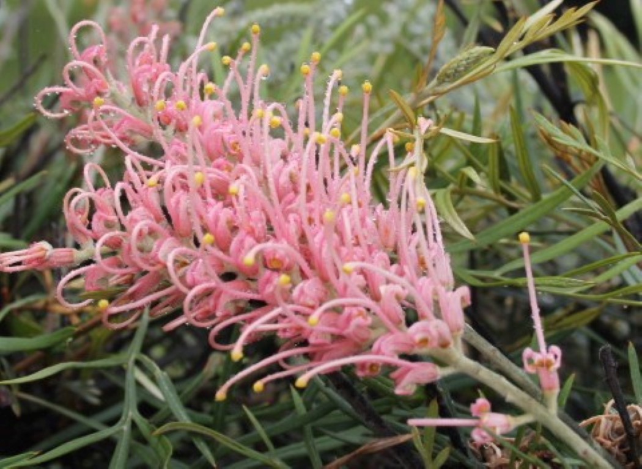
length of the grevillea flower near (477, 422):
33 millimetres
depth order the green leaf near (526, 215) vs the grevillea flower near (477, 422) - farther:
The green leaf
